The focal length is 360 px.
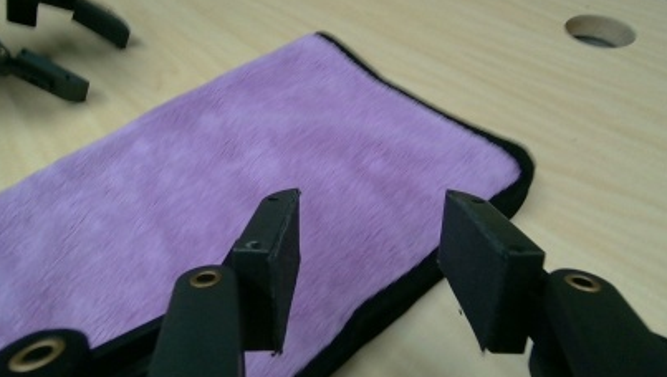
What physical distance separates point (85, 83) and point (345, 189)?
0.687 feet

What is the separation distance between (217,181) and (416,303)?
0.124 m

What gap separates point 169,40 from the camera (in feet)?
1.033

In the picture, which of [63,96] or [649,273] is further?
[63,96]

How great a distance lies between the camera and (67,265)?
0.176 metres

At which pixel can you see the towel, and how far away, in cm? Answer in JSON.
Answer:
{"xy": [275, 157], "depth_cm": 21.0}

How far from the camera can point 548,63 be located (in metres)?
0.262

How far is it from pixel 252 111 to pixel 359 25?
14.1 cm

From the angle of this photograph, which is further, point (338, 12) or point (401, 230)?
point (338, 12)

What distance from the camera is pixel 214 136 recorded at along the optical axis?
0.725 feet

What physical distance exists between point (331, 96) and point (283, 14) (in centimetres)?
14.2

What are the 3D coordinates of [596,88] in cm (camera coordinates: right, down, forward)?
(17.9, -6.8, 24.2)

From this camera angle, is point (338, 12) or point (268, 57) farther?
point (338, 12)

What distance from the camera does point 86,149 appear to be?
0.218 meters

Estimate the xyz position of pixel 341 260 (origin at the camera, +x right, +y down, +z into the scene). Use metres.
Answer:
(0.004, 0.035, 0.177)

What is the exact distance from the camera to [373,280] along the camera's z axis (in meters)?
0.168

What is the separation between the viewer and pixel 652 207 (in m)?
0.183

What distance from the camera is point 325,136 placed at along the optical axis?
21.8 centimetres
